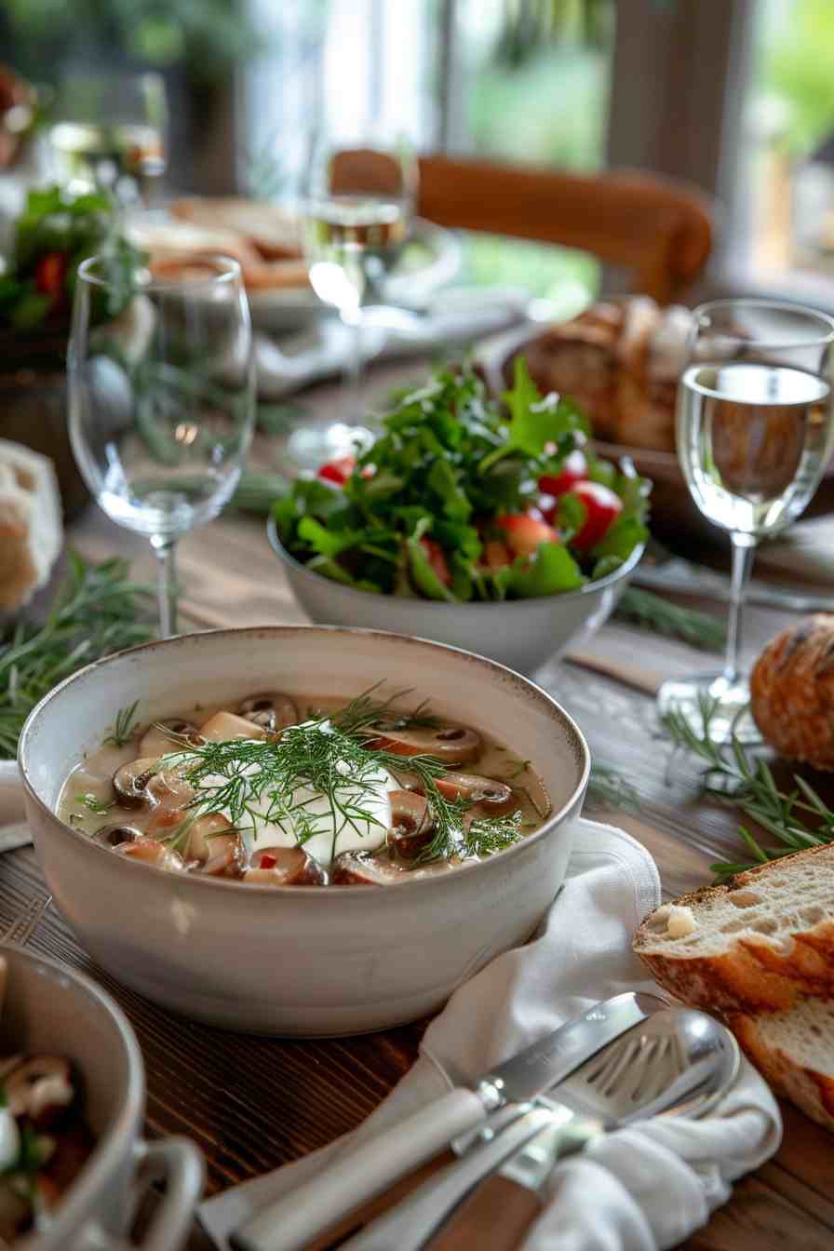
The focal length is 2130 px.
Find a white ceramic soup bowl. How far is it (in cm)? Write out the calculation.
Pixel: (298, 926)
Opposite edges: (33, 831), (568, 846)
Span in the image = √((568 − 33)² + (846 − 831)²) = 535 px
Physical span ≈ 16.1 cm
Depth = focal length × physical span ÷ span in the image = 2130 × 16.1 ÷ 535 = 64.1 cm
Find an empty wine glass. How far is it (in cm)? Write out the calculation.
Pixel: (161, 396)
Opposite edges: (165, 636), (169, 261)
Span in the image = √((169 − 165)² + (636 − 261)²) = 375 px
Physical span ≈ 14.7 cm
Depth = focal length × physical span ÷ span in the image = 2130 × 14.7 ÷ 375 = 83.5 cm
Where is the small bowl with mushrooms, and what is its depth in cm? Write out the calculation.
Pixel: (299, 821)
Opposite edges: (29, 821), (569, 821)
Span in the image = 569 − 29 = 540 px
Physical span ≈ 17.3 cm
Depth = focal length × physical span ÷ span in the image = 2130 × 17.3 ÷ 540 = 68.2 cm
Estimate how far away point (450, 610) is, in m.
0.831
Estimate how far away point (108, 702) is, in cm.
73.2
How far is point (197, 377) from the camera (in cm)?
83.6
